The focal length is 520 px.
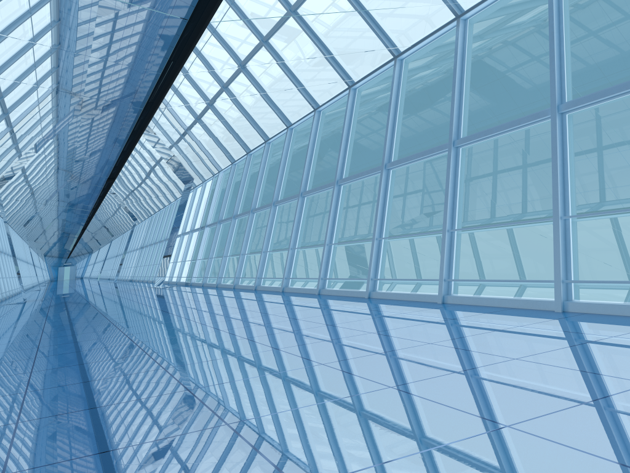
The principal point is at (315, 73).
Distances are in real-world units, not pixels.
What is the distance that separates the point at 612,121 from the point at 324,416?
5960 centimetres

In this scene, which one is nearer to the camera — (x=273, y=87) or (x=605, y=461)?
(x=605, y=461)

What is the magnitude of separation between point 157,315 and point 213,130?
4.96 metres

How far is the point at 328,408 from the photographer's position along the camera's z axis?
282cm

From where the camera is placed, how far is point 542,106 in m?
52.9

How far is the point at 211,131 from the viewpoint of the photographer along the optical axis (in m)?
13.2

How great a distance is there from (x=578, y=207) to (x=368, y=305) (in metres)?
49.9

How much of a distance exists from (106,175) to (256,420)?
14.7m

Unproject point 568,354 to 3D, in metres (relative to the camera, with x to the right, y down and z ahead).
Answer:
(1.73, 1.91, 3.56)

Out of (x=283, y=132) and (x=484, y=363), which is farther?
(x=283, y=132)

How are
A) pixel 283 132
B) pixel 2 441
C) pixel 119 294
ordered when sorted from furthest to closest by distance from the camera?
pixel 119 294, pixel 283 132, pixel 2 441

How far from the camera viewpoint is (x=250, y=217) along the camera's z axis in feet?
54.2

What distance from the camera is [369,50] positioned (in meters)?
9.66

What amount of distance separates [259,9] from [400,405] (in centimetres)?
457

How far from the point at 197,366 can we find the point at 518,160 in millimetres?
50155

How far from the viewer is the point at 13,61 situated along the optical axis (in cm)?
800

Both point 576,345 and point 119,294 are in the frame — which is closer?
point 576,345

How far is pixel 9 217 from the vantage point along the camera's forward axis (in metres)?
31.2

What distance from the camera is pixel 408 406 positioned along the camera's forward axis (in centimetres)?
274

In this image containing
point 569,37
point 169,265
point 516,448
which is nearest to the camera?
point 516,448

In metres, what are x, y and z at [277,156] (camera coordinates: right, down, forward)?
(-2.65, 5.80, 36.54)

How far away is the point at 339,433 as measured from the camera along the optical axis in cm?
242

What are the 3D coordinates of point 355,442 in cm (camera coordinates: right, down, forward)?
(18, 162, 229)
